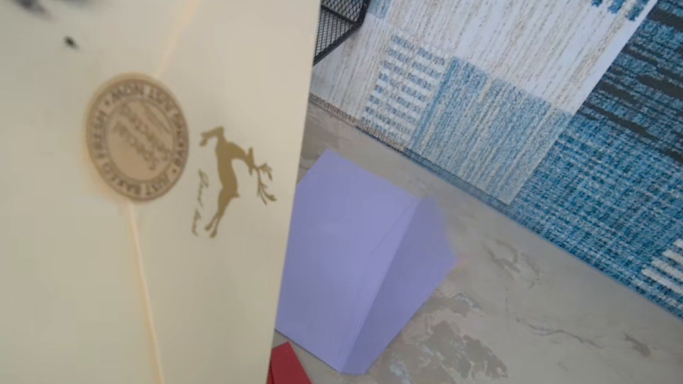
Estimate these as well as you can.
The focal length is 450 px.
How wide does the hand have to open to take the round gold seal at (136, 125) in centimetres? Just the number.
Answer:
2.3
Along the viewing direction, how far away is the round gold seal at (136, 125) in centimetres? Just the number.
Answer:
9.5
